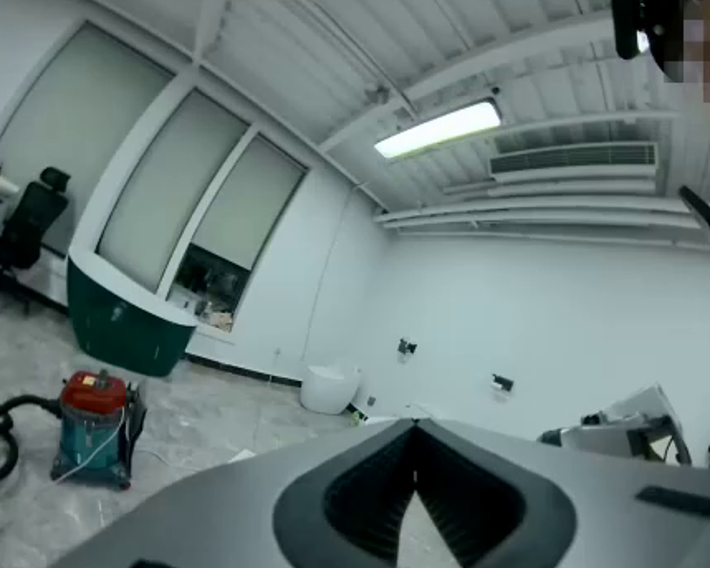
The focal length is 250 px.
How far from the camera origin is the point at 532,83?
1.183 m

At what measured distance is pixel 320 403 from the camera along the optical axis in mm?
2557

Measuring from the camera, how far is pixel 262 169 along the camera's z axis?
290.2 cm

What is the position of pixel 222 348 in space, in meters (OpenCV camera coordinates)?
(-1.466, 0.679, 2.640)

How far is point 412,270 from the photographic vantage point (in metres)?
3.002

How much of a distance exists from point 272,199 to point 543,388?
11.156ft

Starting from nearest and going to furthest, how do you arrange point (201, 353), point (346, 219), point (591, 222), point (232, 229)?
1. point (591, 222)
2. point (201, 353)
3. point (232, 229)
4. point (346, 219)

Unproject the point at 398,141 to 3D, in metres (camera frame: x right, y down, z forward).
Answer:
(0.316, -1.191, 1.926)

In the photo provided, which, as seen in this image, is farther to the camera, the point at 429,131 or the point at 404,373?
the point at 404,373

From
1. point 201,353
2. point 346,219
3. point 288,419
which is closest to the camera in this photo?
point 288,419

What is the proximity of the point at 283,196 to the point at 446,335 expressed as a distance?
251.6cm

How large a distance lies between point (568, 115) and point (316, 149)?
2.492 meters

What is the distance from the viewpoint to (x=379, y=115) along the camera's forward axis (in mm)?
1950

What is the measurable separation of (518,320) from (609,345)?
76.6cm

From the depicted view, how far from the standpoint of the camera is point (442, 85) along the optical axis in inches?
56.32

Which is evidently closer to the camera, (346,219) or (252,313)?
(252,313)

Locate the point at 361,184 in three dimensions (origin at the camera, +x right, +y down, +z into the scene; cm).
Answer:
(5.7, -129.2, 318.4)

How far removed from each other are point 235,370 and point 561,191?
12.026 feet

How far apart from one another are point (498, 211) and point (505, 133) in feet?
2.436

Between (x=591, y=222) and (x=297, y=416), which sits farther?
(x=297, y=416)

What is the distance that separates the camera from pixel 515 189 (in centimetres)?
180.4

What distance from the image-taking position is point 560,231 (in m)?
1.792

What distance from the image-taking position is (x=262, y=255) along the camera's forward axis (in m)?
2.865
